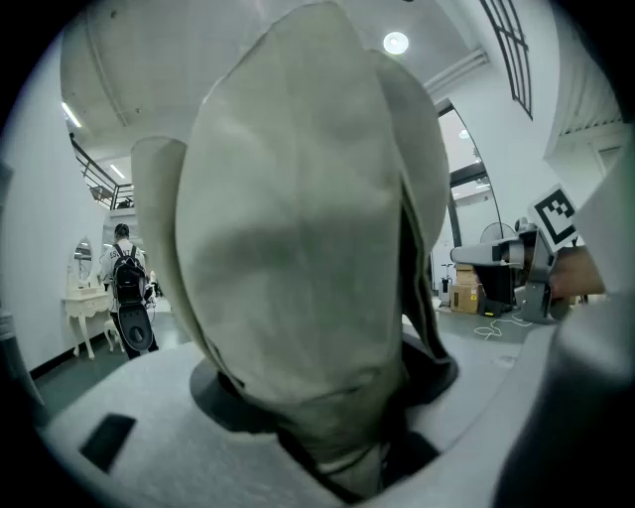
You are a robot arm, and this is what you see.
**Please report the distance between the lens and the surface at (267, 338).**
52 millimeters.

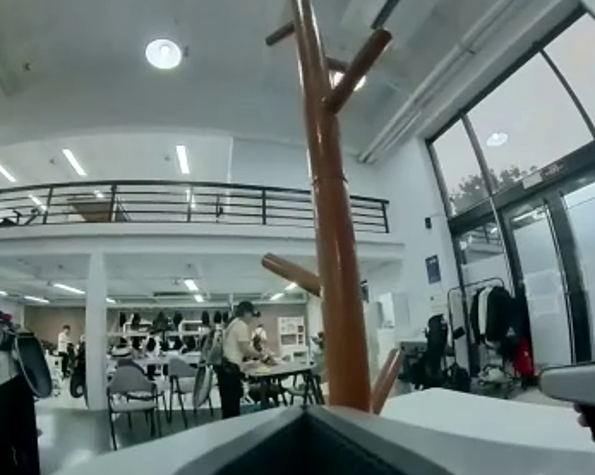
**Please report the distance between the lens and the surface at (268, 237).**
4054 millimeters.

